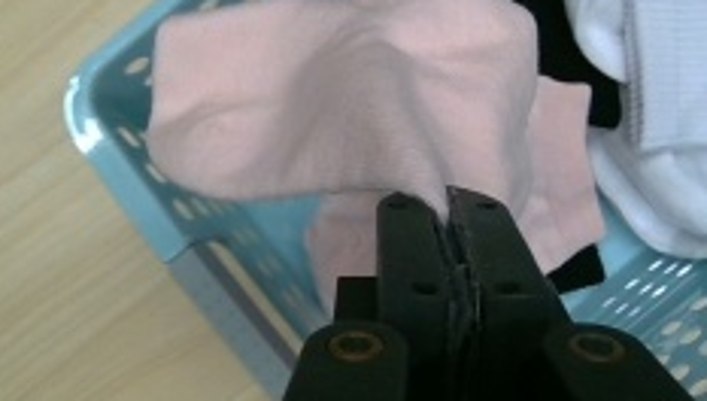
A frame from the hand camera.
**Question:** What distance is pixel (399, 372) from the camera at? No need to be exact.
**Answer:** 3 in

**Question:** Range to pixel (438, 4)? No need to be exact.
**Answer:** 6 in

**Question:** From this vantage point, how far off is pixel (399, 250)? No need to be exact.
**Answer:** 4 in

**Question:** Which of these two is further from the camera: pixel (74, 271), pixel (183, 223)?
**Answer:** pixel (74, 271)

**Question:** How far back from the lens is pixel (317, 25)? No need to be exact.
**Answer:** 6 in

**Question:** How far does the camera sit from pixel (408, 311)? No need to be exact.
**Answer:** 3 in

